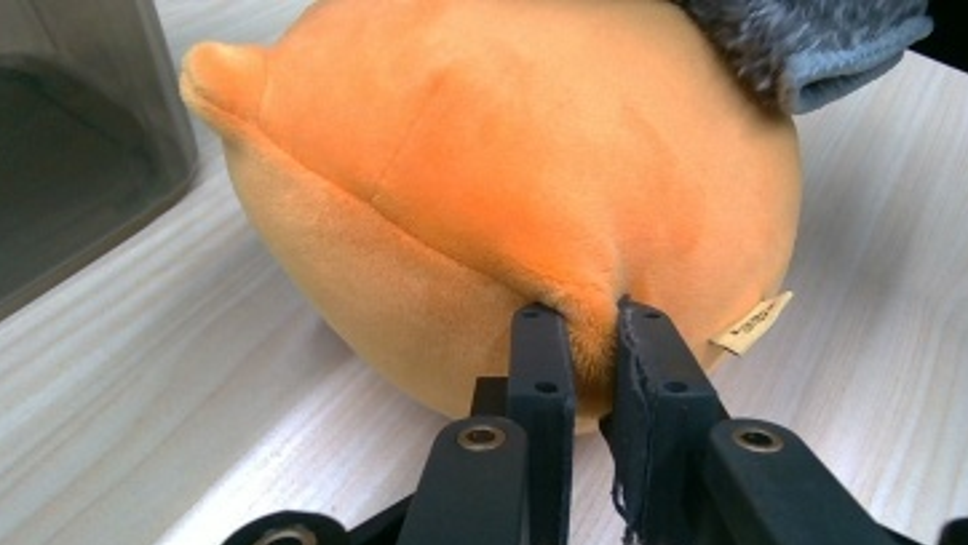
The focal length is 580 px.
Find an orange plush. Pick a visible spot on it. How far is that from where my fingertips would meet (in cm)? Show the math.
Where the fingertips would meet: at (587, 358), depth ≈ 11.4 cm
Orange plush: at (501, 153), depth ≈ 9.4 cm
Ahead = object depth − fingertip depth = 9.4 − 11.4 = -2.0 cm
Right of the fingertips ≈ -1.5 cm
Down from the fingertips ≈ -3.4 cm
Total distance = √(ahead² + right² + down²) = √((-2.0)² + (-1.5)² + (-3.4)²) = 4.2 cm
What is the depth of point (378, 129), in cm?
9.4
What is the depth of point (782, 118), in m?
0.131
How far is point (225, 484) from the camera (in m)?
0.151
